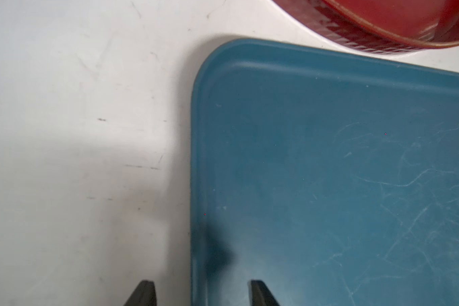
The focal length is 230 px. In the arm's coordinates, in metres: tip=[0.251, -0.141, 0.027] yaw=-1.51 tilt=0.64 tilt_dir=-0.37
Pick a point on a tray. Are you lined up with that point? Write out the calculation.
Tray: at (357, 161)
Spot straight below the gripper: (197, 278)
Error right in the image ~ 0.099 m
Error up in the image ~ 0.053 m
Image right, in the arm's axes = (cos(yaw), sin(yaw)) = (cos(-1.51), sin(-1.51)) = (0.061, -0.998)
Image up, in the arm's axes = (-sin(yaw), cos(yaw)) = (0.998, 0.061)
Move = error right * image right + error up * image up = 0.099 * (0.061, -0.998) + 0.053 * (0.998, 0.061) = (0.059, -0.096) m
Goal = tip + move = (0.251, -0.141) + (0.059, -0.096) = (0.310, -0.237) m
Length of the move = sqrt(0.059**2 + (-0.096)**2) = 0.113 m
Lined up (within 0.02 m)? 0.113 >= 0.02, so no
